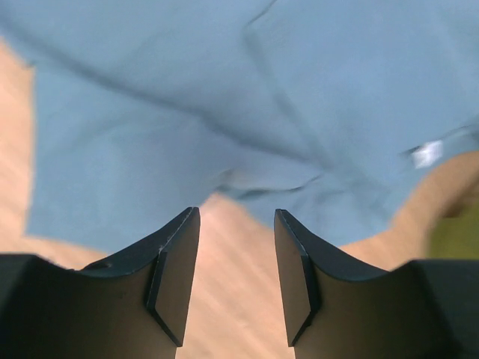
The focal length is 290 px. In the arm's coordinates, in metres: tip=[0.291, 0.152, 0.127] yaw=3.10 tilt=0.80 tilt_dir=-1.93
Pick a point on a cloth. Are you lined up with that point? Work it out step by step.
Cloth: pixel (298, 106)
Spot straight below the gripper: (197, 184)
Offset right in the picture ≈ 0.094 m
Offset up in the picture ≈ 0.070 m
Picture right, in the arm's axes = (cos(yaw), sin(yaw)) = (cos(3.10), sin(3.10)) = (-0.999, 0.042)
Picture up, in the arm's axes = (-sin(yaw), cos(yaw)) = (-0.042, -0.999)
Move = offset right × picture right + offset up × picture up = 0.094 × (-0.999, 0.042) + 0.070 × (-0.042, -0.999) = (-0.097, -0.066) m
New position = tip + move = (0.291, 0.152) + (-0.097, -0.066) = (0.194, 0.086) m
Distance to move = √((-0.097)² + (-0.066)²) = 0.117 m
Lined up (within 0.02 m)? 0.117 ≥ 0.02, so no
